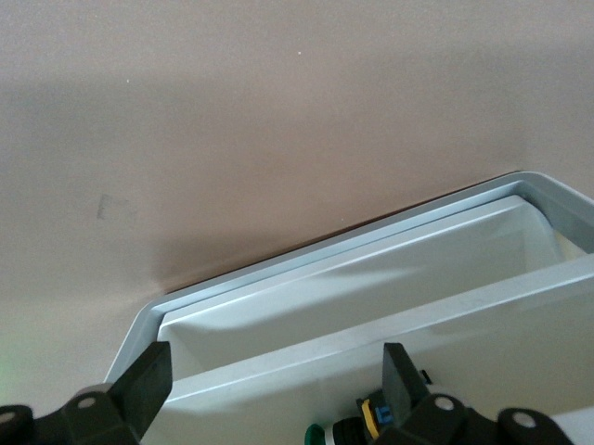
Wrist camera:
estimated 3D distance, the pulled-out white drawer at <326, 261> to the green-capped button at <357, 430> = 4in
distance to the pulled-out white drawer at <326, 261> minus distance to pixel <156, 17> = 2in
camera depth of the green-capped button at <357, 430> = 7in
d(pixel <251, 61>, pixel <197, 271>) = 6in
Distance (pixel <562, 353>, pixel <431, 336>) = 3in
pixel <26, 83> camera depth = 8in
